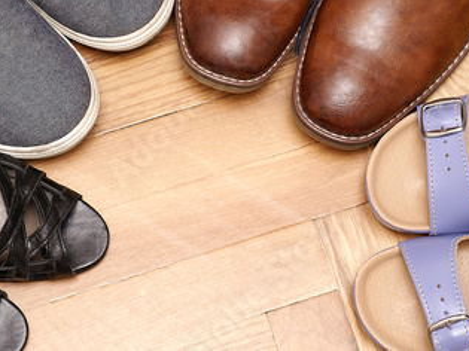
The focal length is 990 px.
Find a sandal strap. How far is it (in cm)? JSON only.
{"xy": [450, 167], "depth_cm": 70.5}
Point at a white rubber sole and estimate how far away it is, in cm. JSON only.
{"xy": [24, 150], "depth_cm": 70.9}
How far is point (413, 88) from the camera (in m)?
0.717
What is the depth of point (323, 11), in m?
0.730
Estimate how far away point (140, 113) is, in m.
0.747
